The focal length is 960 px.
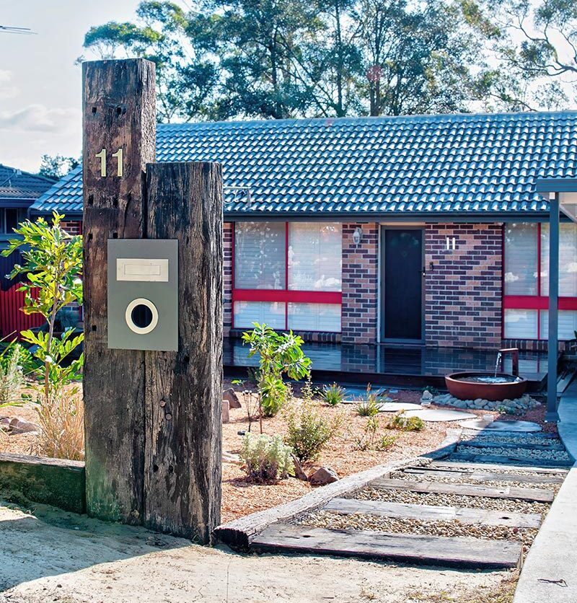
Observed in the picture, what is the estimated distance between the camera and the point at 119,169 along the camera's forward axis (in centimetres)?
580

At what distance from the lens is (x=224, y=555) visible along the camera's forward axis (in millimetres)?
5289

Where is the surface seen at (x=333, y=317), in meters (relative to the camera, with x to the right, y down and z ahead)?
(0.87, 0.30, 18.59)

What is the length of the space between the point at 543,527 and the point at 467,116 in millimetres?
16250

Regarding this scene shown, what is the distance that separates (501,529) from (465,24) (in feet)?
117

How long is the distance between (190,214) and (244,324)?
1373 cm

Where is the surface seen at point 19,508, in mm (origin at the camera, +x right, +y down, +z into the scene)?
(-1655, 1270, 5898)

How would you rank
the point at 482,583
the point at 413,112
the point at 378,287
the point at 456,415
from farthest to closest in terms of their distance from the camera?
1. the point at 413,112
2. the point at 378,287
3. the point at 456,415
4. the point at 482,583

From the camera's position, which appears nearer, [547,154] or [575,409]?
[575,409]

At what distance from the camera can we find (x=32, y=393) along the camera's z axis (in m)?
11.2

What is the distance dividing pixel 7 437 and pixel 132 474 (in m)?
2.75

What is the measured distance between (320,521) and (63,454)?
2.07 metres

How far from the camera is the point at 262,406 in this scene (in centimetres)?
1035

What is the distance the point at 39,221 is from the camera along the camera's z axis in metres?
8.44

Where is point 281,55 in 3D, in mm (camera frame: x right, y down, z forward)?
(-277, -9958, 38812)

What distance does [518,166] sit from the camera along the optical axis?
18.1 metres

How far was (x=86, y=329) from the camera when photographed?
5.91 meters

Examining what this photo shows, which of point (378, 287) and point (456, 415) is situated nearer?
point (456, 415)

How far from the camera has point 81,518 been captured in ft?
19.0

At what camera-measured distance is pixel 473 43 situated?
38375 mm

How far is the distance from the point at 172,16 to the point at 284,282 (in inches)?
1069

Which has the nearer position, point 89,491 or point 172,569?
point 172,569

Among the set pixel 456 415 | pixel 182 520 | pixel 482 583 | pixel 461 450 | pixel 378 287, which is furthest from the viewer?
pixel 378 287
